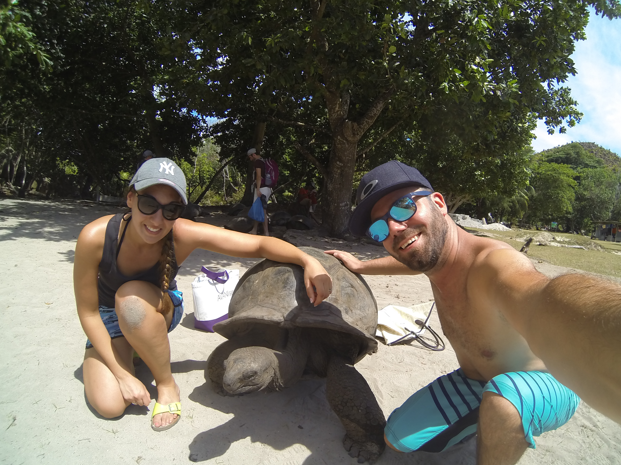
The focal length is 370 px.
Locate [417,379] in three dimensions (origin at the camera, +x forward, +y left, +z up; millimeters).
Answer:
(2624, -781, -1071)

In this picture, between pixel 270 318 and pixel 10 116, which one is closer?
pixel 270 318

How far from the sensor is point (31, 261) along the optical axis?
4773mm

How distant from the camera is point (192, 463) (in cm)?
176

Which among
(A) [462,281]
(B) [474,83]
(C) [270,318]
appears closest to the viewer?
(A) [462,281]

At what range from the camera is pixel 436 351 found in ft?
10.2

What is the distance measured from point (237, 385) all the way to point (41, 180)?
21.5 m

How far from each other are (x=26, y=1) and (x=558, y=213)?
4654 centimetres

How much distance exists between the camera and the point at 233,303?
2547mm

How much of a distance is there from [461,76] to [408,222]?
5.45m

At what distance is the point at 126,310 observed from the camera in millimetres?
2042

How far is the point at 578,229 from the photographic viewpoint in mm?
47745

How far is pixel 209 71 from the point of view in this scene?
25.5 ft

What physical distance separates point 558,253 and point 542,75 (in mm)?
6904

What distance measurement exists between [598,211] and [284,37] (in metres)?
53.8

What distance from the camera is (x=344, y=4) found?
611cm

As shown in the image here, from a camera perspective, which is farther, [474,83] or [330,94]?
[330,94]

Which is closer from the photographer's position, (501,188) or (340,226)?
(340,226)

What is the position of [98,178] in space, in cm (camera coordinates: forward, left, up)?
(1451, 808, 206)

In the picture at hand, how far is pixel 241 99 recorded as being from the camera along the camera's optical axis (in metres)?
9.06

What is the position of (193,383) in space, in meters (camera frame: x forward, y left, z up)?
(2.44, 0.77, -1.00)

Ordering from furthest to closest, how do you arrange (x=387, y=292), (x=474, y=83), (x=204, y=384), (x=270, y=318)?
(x=474, y=83) > (x=387, y=292) > (x=204, y=384) > (x=270, y=318)

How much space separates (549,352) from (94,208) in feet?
40.7
